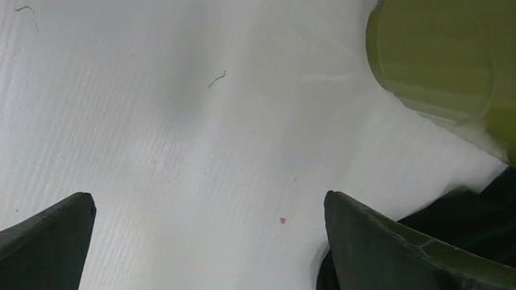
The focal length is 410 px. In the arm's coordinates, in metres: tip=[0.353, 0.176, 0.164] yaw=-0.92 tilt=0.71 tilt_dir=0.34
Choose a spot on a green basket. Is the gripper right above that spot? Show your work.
Green basket: at (471, 50)
Going straight down, the gripper lands at: (156, 131)
Offset right in the image ≈ 0.152 m
Offset up in the image ≈ 0.055 m
Image right, in the arm's axes = (cos(yaw), sin(yaw)) = (cos(-0.92), sin(-0.92)) = (0.606, -0.796)
Image up, in the arm's axes = (-sin(yaw), cos(yaw)) = (0.796, 0.606)
Move = offset right × image right + offset up × image up = 0.152 × (0.606, -0.796) + 0.055 × (0.796, 0.606) = (0.136, -0.088) m
New position = tip + move = (0.353, 0.176) + (0.136, -0.088) = (0.489, 0.088) m
Distance to move = √(0.136² + (-0.088)²) = 0.162 m
Lined up (within 0.02 m)? 0.162 ≥ 0.02, so no
